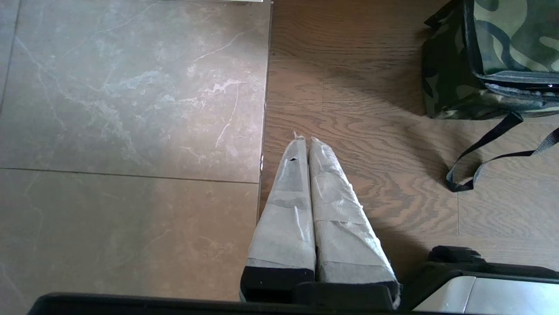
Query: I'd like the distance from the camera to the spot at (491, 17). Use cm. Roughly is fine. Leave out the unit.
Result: 47
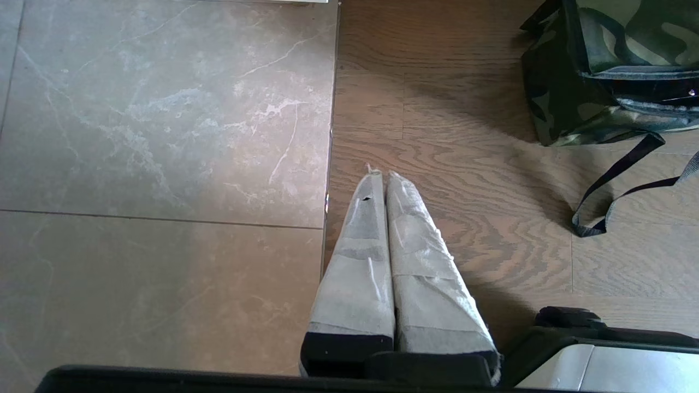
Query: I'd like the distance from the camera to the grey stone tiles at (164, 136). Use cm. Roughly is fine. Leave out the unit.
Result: 63
